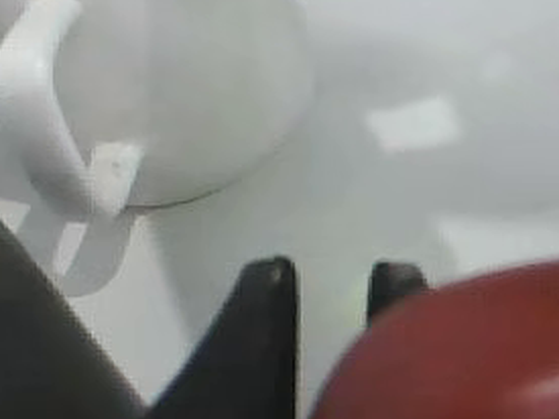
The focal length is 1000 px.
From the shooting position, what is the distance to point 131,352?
25.3 cm

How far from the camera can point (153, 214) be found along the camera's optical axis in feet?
0.94

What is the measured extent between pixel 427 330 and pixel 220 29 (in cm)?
19.3

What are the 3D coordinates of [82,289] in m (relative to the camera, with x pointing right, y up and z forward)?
(-0.052, -0.021, 0.273)

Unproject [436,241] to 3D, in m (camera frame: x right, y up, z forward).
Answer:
(0.039, -0.008, 0.250)

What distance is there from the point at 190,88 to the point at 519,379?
0.20 meters

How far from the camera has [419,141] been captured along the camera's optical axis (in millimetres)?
276

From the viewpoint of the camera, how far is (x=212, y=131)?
0.27 meters

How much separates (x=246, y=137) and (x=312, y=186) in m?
0.02

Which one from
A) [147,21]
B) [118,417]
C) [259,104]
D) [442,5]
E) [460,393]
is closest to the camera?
[460,393]

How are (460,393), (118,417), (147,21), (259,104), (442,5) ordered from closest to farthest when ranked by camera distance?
1. (460,393)
2. (118,417)
3. (147,21)
4. (259,104)
5. (442,5)

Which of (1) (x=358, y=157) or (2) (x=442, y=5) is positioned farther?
(2) (x=442, y=5)

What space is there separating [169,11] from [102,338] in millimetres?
83

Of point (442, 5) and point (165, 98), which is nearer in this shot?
point (165, 98)

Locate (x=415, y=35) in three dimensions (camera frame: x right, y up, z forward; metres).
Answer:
(0.043, 0.054, 0.309)

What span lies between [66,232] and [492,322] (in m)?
0.23

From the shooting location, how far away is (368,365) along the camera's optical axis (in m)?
0.08

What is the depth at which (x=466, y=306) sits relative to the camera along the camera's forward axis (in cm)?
7.4

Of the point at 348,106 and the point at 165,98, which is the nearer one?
the point at 165,98

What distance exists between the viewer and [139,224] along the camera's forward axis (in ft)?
0.93

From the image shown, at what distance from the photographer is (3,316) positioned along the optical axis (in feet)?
0.53

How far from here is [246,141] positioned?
27.7 cm

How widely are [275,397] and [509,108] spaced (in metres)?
0.20
